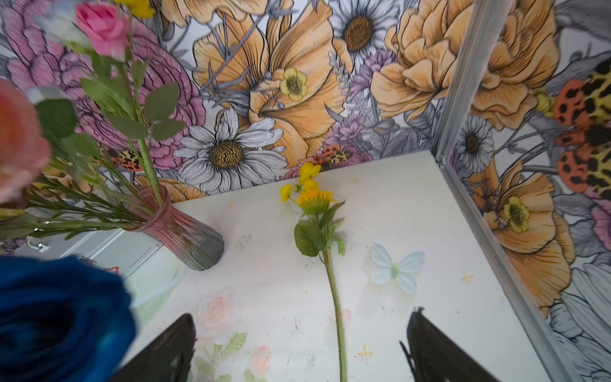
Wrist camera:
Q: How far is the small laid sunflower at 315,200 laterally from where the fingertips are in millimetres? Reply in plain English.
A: To line the gripper up with the small laid sunflower at 315,200, it needs to move 32 millimeters to the right.
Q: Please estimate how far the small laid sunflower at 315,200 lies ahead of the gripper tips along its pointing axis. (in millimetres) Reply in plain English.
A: Moving straight along its axis, the tool tip reaches the level of the small laid sunflower at 315,200 after 369 millimeters.
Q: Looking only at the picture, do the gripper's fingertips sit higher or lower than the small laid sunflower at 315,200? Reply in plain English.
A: In the picture, the gripper's fingertips appear lower than the small laid sunflower at 315,200.
